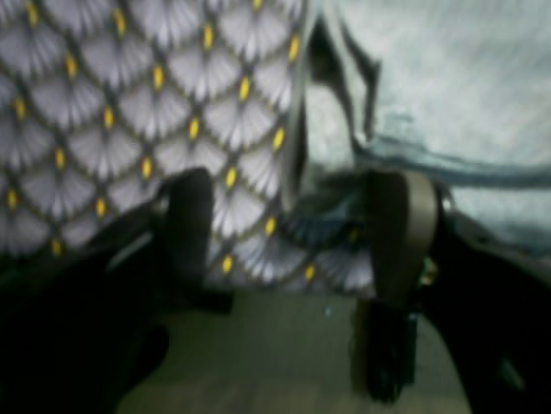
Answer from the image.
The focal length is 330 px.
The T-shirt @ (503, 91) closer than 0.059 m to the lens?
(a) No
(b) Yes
(a)
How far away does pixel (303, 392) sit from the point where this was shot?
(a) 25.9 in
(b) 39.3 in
(b)
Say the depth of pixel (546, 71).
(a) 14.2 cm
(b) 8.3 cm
(a)
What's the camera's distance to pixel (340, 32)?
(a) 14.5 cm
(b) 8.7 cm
(a)
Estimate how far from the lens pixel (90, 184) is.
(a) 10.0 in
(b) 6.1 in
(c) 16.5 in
(b)
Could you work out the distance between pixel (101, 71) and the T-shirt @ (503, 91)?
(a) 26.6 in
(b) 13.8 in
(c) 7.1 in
(c)
